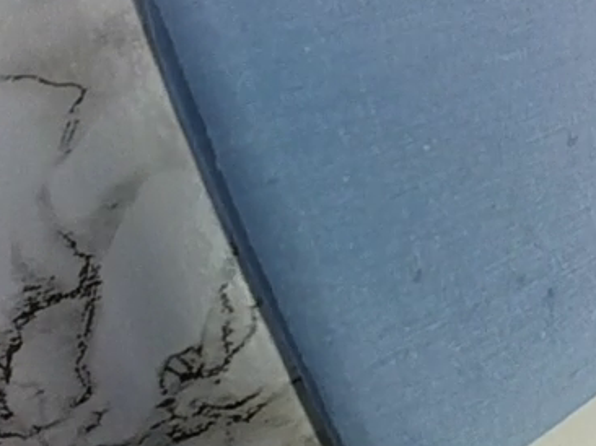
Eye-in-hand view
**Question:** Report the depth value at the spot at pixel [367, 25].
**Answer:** It's about 90 millimetres away.

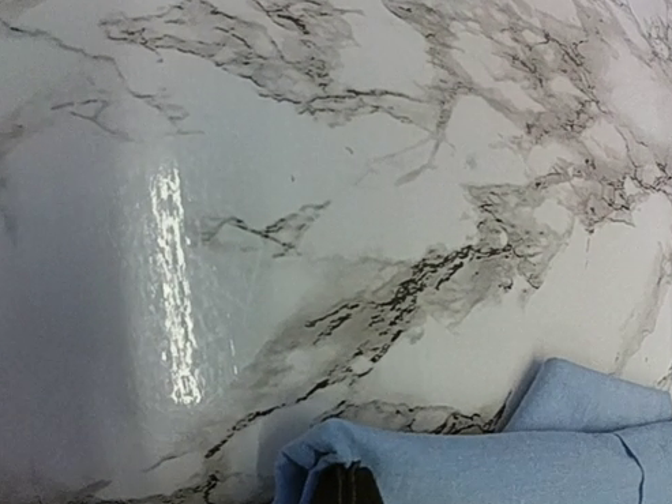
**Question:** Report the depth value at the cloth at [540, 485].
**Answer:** It's about 136 millimetres away.

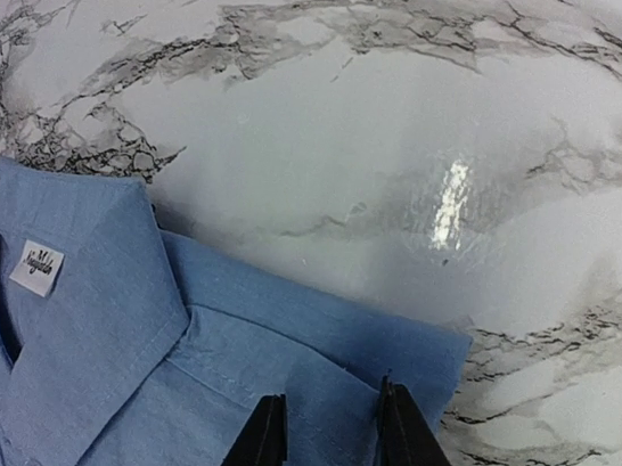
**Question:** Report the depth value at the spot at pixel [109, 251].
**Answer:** It's about 123 millimetres away.

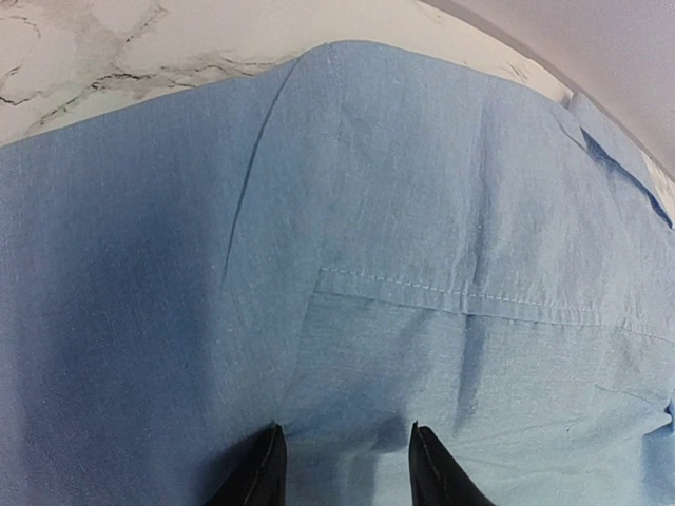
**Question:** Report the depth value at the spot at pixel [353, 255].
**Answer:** It's about 108 millimetres away.

